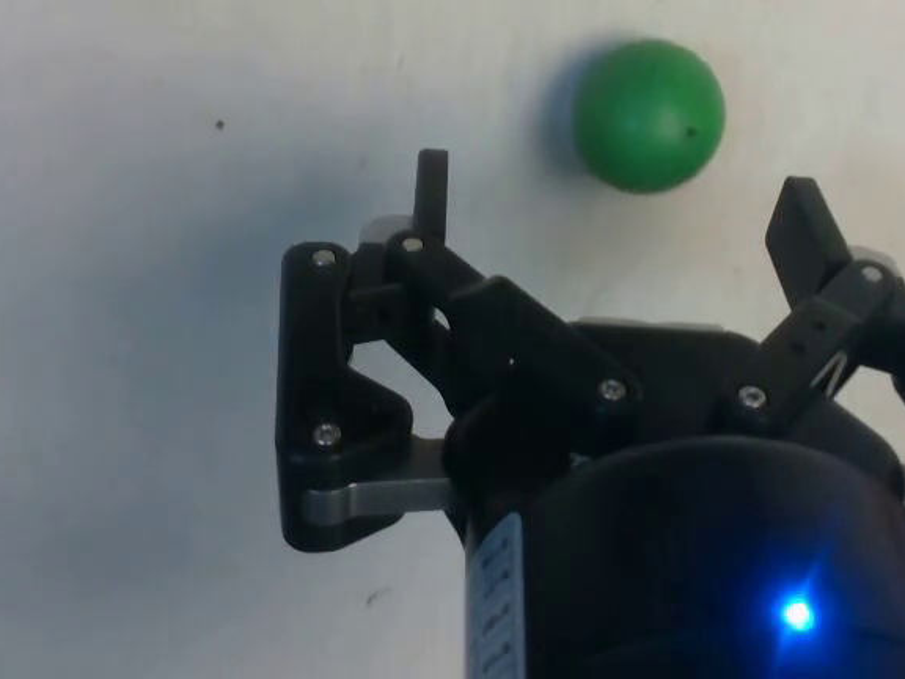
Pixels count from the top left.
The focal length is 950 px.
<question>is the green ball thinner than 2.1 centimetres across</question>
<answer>no</answer>
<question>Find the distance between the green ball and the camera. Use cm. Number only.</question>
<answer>25.4</answer>
